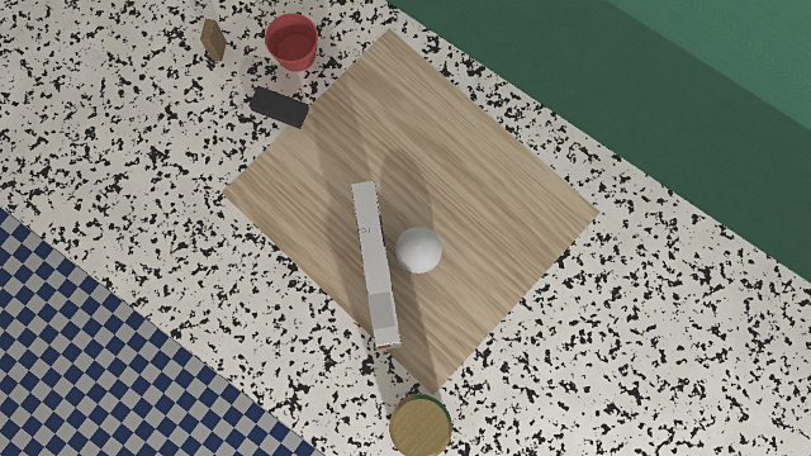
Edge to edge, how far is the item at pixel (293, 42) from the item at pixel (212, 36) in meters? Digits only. 0.061
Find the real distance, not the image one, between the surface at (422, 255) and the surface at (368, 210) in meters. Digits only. 0.091
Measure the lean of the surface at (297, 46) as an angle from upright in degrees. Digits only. 90
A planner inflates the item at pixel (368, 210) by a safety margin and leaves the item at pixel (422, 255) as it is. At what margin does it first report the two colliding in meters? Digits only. 0.011
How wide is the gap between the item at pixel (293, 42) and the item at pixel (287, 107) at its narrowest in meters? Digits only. 0.036
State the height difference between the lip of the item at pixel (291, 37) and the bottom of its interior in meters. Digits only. 0.041
